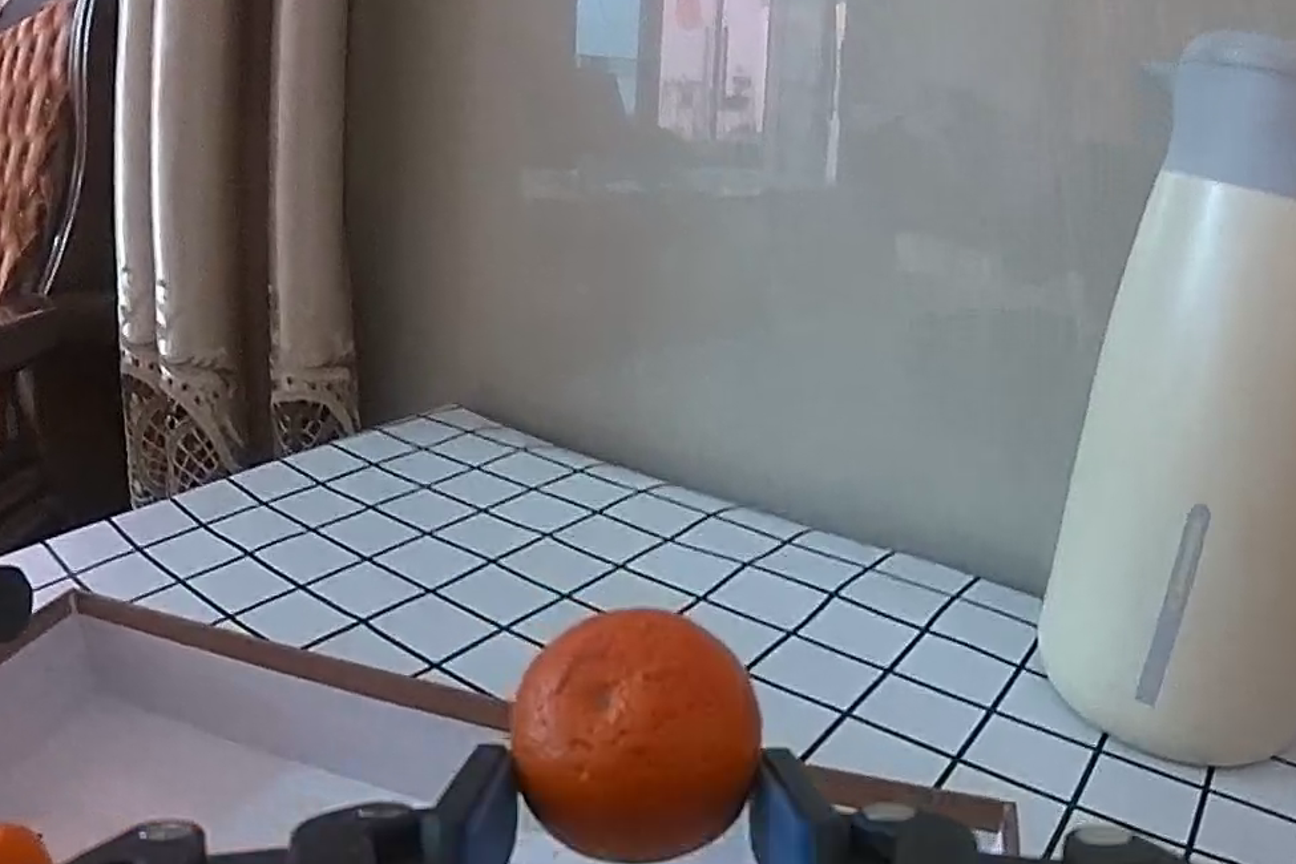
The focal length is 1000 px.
The orange at (x=633, y=714) has a width of 36 millimetres.
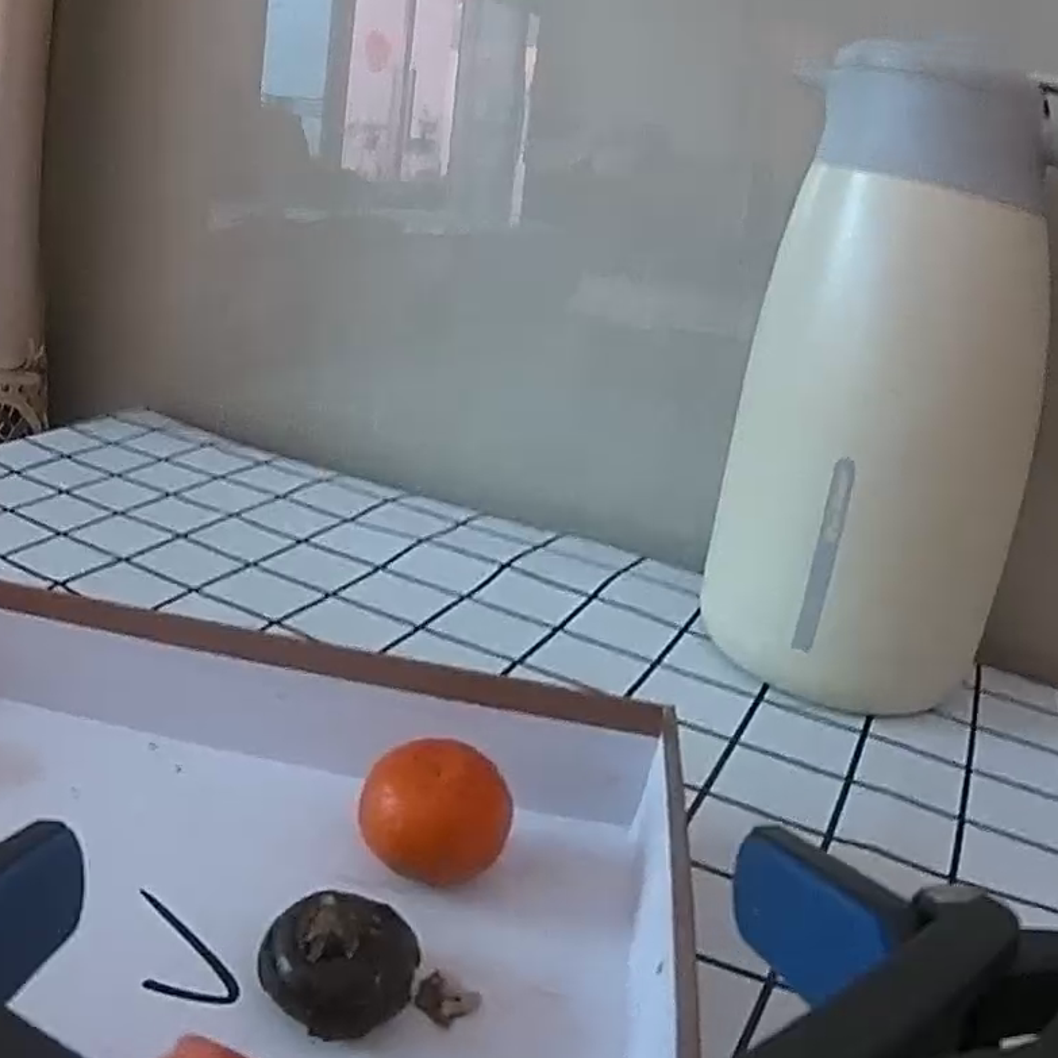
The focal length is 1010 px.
The orange fruit at (x=433, y=795) has a width of 42 millimetres.
